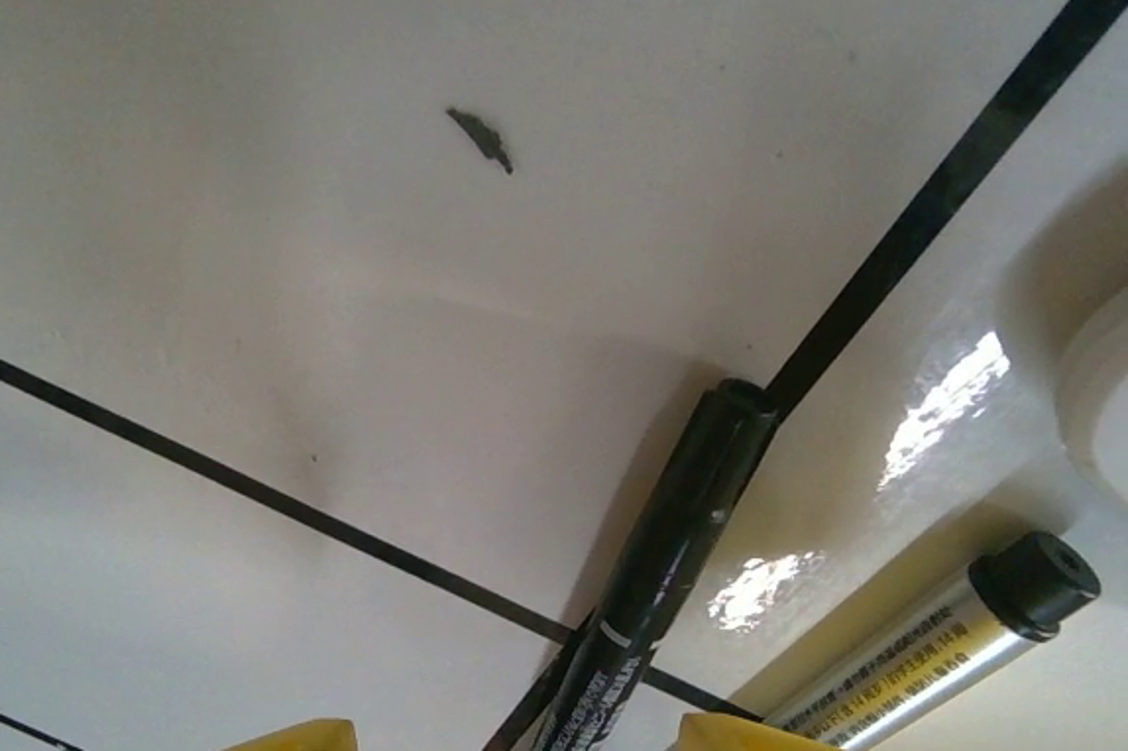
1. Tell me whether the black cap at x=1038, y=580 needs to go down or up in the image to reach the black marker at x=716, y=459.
Up.
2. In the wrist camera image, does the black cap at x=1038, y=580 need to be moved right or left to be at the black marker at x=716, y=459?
Left.
